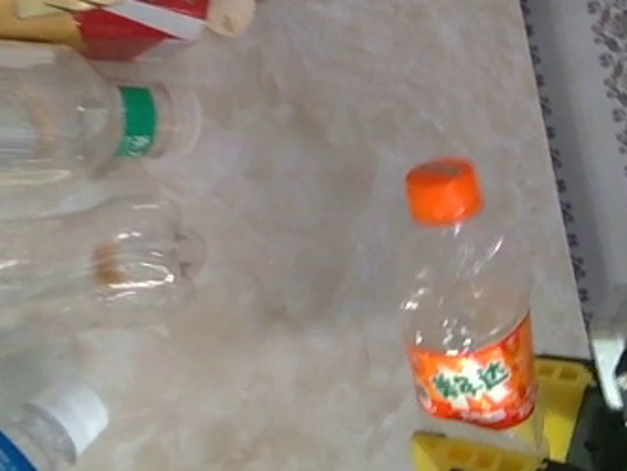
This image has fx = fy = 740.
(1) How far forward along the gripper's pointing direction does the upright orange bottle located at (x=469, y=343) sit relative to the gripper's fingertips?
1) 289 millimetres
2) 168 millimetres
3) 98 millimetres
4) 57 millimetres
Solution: 2)
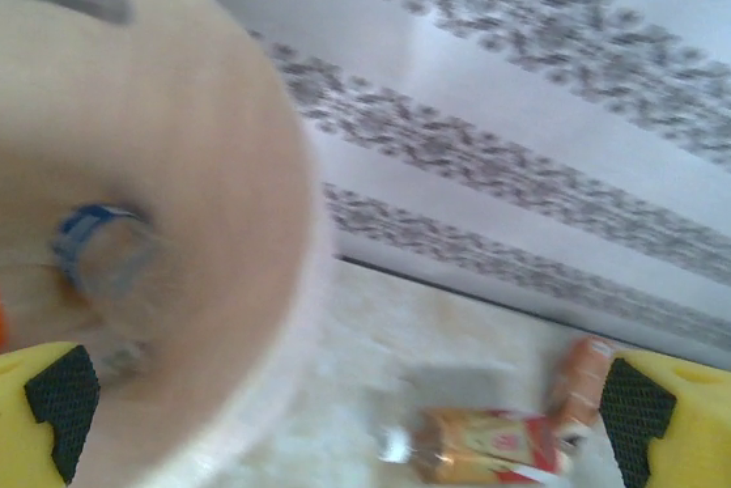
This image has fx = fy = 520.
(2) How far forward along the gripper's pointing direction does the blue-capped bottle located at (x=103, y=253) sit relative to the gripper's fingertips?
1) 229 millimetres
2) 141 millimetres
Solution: 1)
